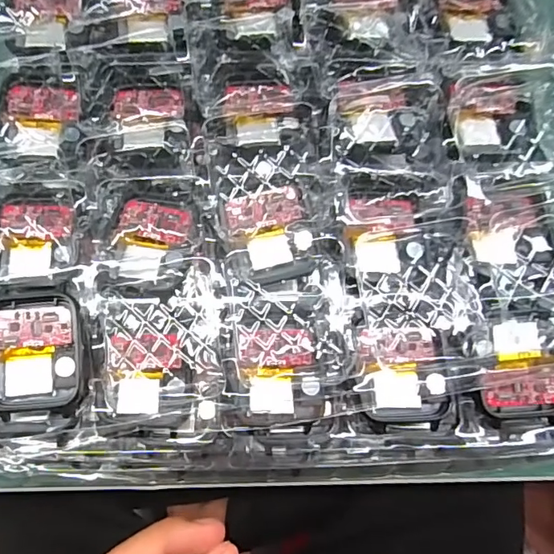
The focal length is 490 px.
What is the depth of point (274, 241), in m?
0.196
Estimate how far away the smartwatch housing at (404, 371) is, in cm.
19.8
